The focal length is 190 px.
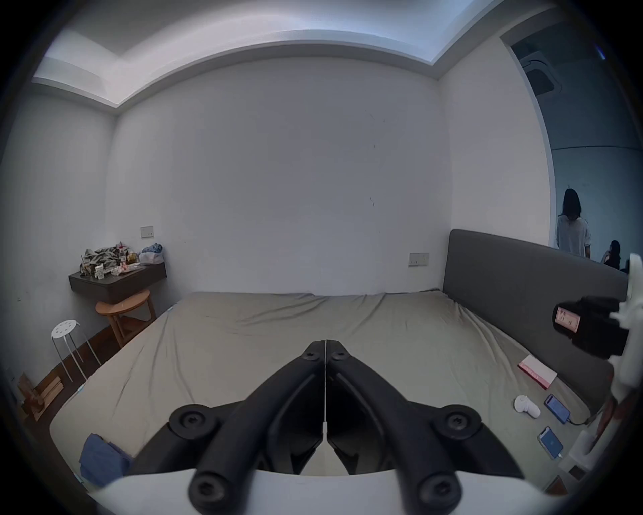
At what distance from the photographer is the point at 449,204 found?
48.73 inches

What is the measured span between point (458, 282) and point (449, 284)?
0.11 meters

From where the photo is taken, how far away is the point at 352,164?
116.4cm

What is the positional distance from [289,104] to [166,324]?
5.282ft

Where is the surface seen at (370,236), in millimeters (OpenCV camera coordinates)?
(333, -151, 1272)

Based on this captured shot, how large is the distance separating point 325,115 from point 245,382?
155.1cm

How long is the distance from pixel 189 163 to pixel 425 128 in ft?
5.93

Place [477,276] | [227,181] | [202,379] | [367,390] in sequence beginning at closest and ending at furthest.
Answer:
[367,390]
[202,379]
[477,276]
[227,181]

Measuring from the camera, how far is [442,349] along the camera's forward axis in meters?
0.70

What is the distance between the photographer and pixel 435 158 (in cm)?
115.8

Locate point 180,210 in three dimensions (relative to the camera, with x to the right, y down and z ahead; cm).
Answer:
(-107.9, -36.7, 116.1)

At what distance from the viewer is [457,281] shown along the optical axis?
3.791ft

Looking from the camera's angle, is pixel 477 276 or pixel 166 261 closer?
pixel 477 276

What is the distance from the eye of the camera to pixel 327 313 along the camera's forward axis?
42.42 inches

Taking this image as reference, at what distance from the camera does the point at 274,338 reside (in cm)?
83.4

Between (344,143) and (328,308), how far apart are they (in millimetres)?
1087

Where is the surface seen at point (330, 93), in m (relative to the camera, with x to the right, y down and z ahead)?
(0.063, -1.178, 1.032)

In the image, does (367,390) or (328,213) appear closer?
(367,390)

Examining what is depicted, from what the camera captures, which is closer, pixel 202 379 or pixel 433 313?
pixel 202 379

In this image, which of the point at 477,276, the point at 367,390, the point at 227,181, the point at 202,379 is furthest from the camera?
the point at 227,181

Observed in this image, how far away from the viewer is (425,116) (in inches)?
42.26

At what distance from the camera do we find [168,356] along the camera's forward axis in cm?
57.8

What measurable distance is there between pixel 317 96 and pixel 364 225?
3.292 ft
